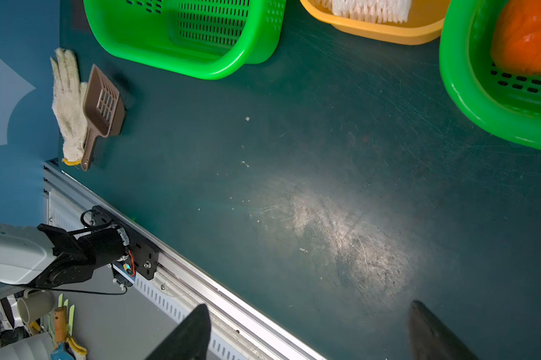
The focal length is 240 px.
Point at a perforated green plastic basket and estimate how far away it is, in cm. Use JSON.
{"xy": [195, 28], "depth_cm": 36.1}
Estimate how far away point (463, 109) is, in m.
0.163
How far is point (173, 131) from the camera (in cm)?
41.2
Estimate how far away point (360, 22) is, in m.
0.205
